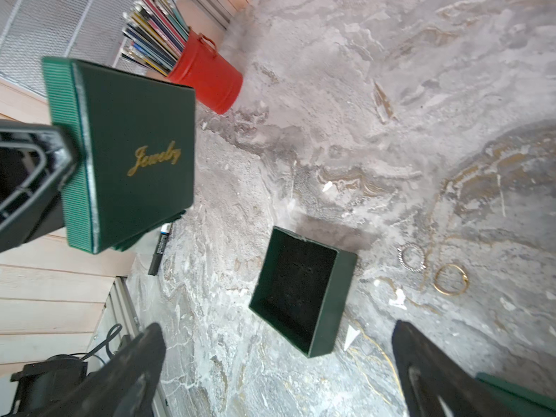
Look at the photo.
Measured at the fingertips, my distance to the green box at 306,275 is 132 mm.
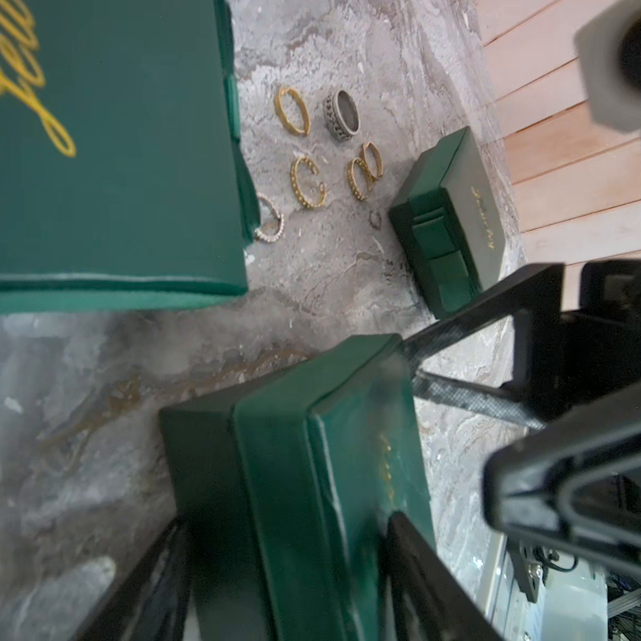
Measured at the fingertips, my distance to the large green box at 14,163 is 93 mm.
